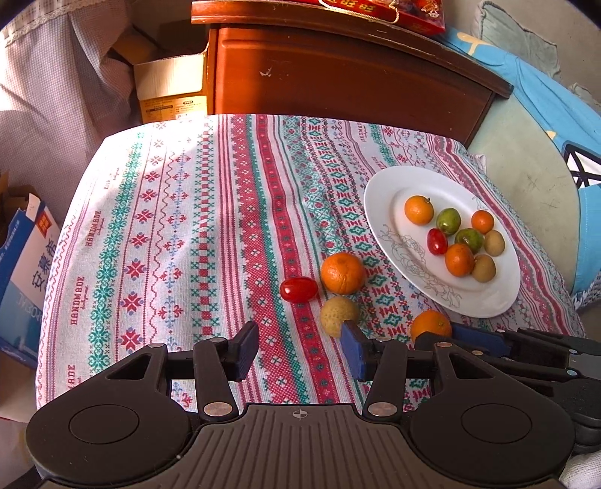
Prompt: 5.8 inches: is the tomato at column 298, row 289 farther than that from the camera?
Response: yes

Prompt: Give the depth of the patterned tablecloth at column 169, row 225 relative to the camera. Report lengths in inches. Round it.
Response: It's 9 inches away.

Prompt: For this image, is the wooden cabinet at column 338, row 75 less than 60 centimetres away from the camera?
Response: yes

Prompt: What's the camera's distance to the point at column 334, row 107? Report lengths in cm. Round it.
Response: It's roughly 34 centimetres from the lens.

